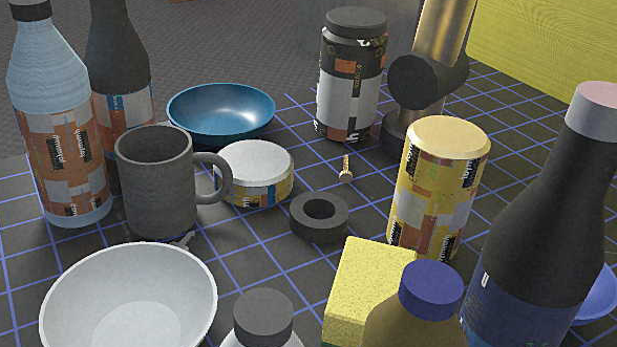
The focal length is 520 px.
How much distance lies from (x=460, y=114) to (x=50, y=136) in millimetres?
517

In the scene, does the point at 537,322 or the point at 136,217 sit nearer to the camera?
the point at 537,322

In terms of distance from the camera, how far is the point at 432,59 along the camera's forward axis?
1.821 ft

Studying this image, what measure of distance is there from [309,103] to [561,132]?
47.5cm

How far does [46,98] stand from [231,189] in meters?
0.190

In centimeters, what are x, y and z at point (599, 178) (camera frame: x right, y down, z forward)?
(14.1, 0.3, 26.7)

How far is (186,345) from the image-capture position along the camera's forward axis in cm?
37.8

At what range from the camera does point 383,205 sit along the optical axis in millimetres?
550

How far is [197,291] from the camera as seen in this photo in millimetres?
405

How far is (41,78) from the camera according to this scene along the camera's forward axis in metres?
0.401

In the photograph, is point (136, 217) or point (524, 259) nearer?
point (524, 259)

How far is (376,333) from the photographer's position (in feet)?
0.926

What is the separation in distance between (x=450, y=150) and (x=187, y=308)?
24.1 centimetres

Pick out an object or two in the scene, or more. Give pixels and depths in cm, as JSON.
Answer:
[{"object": "bottle", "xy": [114, 59], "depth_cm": 45.5}, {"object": "can", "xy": [437, 186], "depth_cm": 42.9}, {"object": "bowl", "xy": [221, 112], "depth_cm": 67.7}, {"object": "jar", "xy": [349, 73], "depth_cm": 58.4}]

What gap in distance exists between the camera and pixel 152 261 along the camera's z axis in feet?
1.382

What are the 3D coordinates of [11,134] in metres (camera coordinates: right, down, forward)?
(-1.100, -0.143, 1.844)

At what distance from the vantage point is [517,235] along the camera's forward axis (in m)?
0.295
